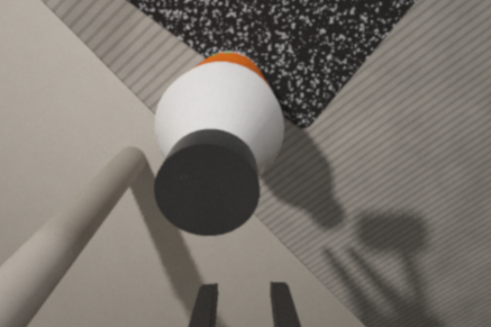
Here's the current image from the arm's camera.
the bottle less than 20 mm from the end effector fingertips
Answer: no
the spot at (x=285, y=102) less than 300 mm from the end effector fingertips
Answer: yes
